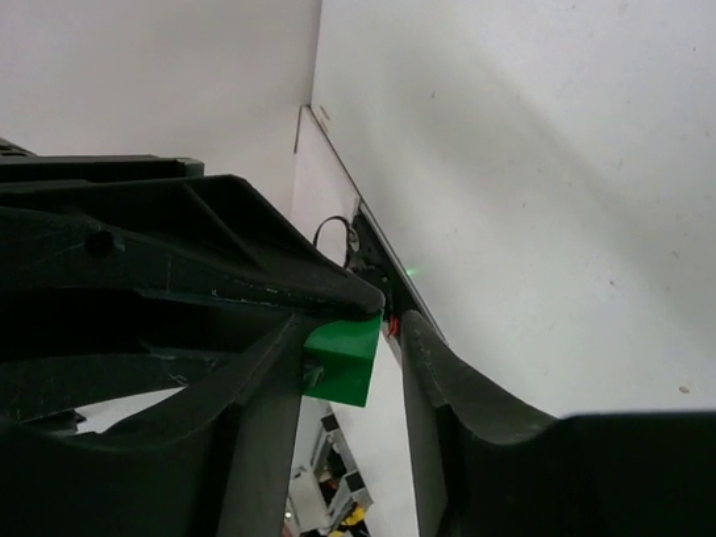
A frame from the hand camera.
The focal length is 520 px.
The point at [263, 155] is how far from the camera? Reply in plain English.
The point at [263, 155] appears at a camera distance of 30.4 inches.
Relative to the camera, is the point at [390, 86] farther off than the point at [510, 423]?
yes
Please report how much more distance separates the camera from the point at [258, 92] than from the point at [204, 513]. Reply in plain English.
With the point at [204, 513] set to zero depth, the point at [258, 92] sits at 24.1 inches.
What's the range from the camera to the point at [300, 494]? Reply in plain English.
The z-distance from the camera to the point at [300, 494] is 44.6 inches.
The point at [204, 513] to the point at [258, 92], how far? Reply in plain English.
The estimated distance from the point at [258, 92] to the point at [204, 513] is 26.5 inches.
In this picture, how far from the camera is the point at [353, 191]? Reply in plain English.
The point at [353, 191] is at a depth of 25.0 inches.
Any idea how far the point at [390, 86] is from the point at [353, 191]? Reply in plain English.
The point at [390, 86] and the point at [353, 191] sit about 6.6 inches from each other.
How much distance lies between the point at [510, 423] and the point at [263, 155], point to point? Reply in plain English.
Going straight from the point at [510, 423] to the point at [263, 155] covers 29.2 inches.
